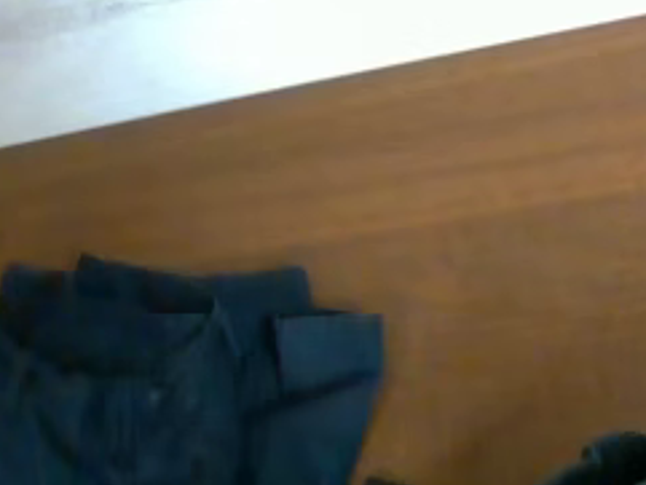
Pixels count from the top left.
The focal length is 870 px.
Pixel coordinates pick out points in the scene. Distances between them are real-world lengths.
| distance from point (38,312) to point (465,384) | 11.7 inches. |
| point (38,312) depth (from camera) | 23.7 inches. |
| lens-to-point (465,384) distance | 22.1 inches. |
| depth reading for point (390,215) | 25.0 inches. |
